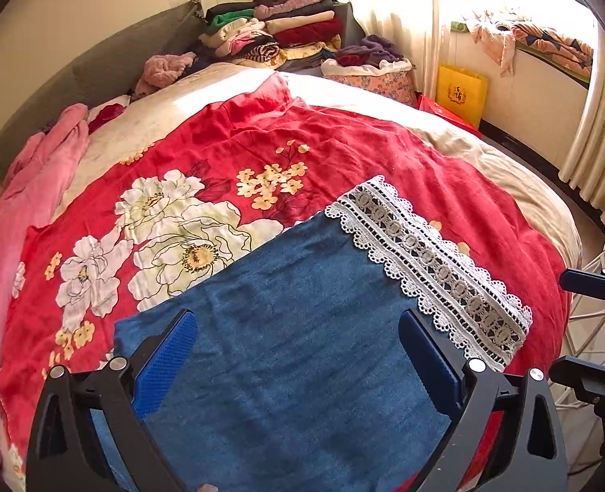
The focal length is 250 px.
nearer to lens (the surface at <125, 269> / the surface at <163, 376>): The surface at <163, 376>.
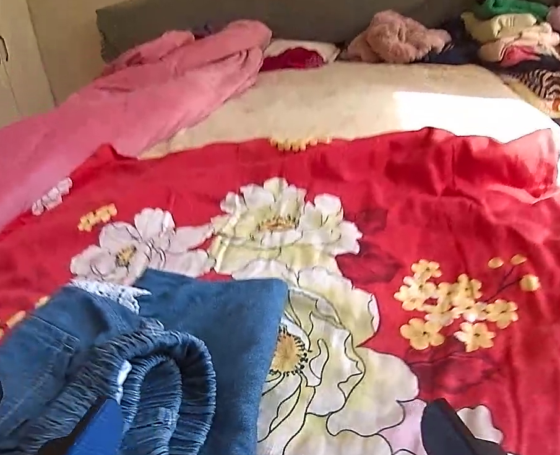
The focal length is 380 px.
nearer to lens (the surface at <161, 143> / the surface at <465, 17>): The surface at <161, 143>.
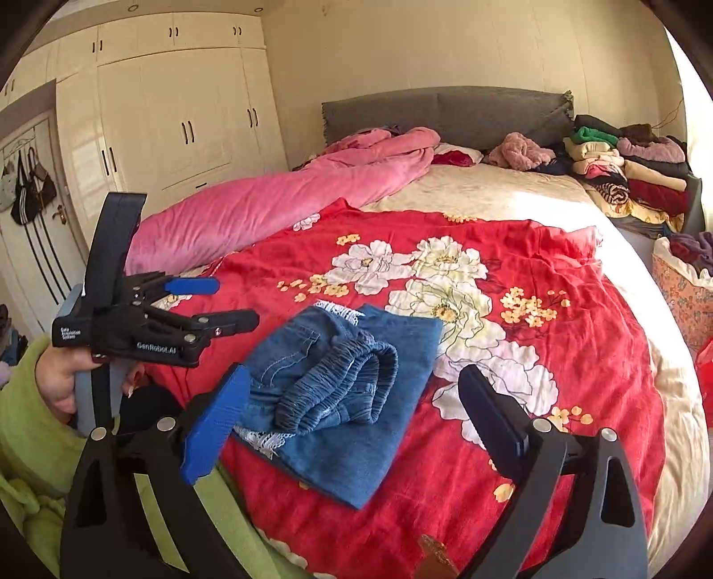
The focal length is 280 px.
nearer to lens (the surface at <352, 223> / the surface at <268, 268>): The surface at <268, 268>.
